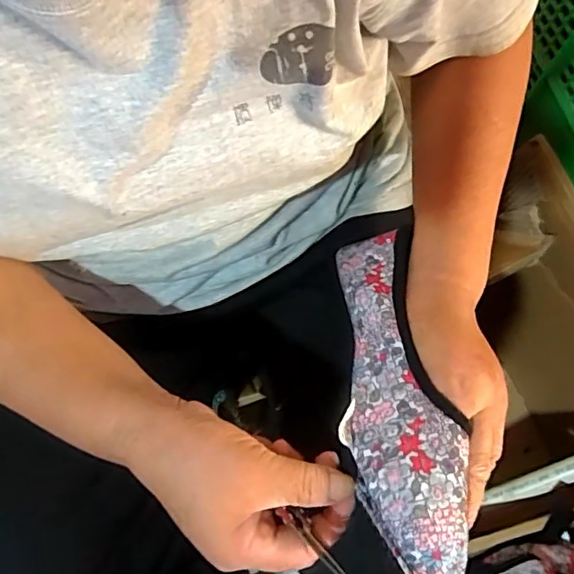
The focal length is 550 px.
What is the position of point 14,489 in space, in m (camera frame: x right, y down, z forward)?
(-0.214, 0.159, 0.438)

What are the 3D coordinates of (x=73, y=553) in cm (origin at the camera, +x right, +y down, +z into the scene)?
(-16.4, 20.5, 42.7)

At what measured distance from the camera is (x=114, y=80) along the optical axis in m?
0.266

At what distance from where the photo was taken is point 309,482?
0.960 feet

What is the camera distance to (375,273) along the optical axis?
0.381 m

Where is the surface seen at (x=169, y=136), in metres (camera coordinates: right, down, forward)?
(-0.064, -0.082, 0.304)

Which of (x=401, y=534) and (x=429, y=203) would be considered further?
(x=429, y=203)

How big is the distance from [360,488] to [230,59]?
0.236m

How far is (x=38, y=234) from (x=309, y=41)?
19.9cm

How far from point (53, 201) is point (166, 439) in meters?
0.143

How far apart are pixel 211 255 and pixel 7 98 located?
0.180m

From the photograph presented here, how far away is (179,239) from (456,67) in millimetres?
225

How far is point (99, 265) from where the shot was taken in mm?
423

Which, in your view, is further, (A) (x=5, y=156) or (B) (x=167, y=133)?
(B) (x=167, y=133)

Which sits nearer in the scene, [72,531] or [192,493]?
[192,493]

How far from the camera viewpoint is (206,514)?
0.280m

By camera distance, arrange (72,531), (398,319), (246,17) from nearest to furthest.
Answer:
(246,17) < (398,319) < (72,531)

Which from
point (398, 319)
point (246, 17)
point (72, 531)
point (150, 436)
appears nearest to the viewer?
point (246, 17)

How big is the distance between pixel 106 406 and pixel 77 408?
0.053ft

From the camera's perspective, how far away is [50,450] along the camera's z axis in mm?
457

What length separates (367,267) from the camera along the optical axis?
38.9 cm

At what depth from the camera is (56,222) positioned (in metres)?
0.333

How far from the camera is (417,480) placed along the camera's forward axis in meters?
0.289
